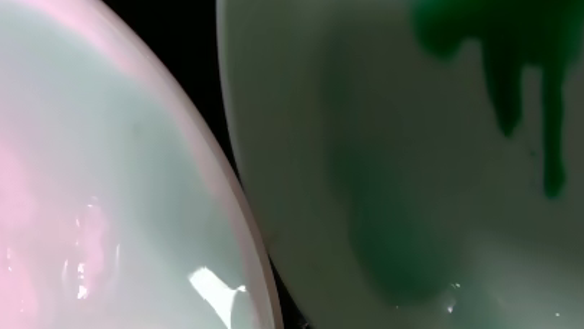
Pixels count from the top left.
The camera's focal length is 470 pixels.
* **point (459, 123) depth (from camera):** 9 cm
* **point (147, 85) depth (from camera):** 9 cm
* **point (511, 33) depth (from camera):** 8 cm
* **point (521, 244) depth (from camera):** 9 cm
